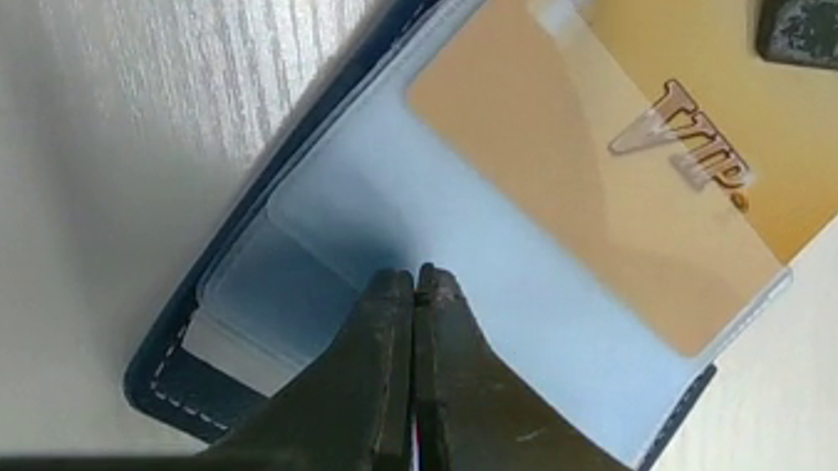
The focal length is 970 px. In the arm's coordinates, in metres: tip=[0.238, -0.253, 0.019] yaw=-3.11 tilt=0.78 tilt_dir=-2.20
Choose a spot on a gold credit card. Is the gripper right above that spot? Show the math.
Gold credit card: at (603, 88)
Spot straight below the gripper: (389, 277)
Offset right in the image ≈ 0.032 m
Offset up in the image ≈ 0.030 m
Image right, in the arm's axes = (cos(yaw), sin(yaw)) = (cos(-3.11), sin(-3.11)) = (-1.000, -0.032)
Image up, in the arm's axes = (-sin(yaw), cos(yaw)) = (0.032, -1.000)
Move = offset right × image right + offset up × image up = 0.032 × (-1.000, -0.032) + 0.030 × (0.032, -1.000) = (-0.031, -0.031) m
Target = tip + move = (0.238, -0.253) + (-0.031, -0.031) = (0.207, -0.284) m
Length of the move = √((-0.031)² + (-0.031)²) = 0.044 m
Lined up (within 0.02 m)? 0.044 ≥ 0.02, so no
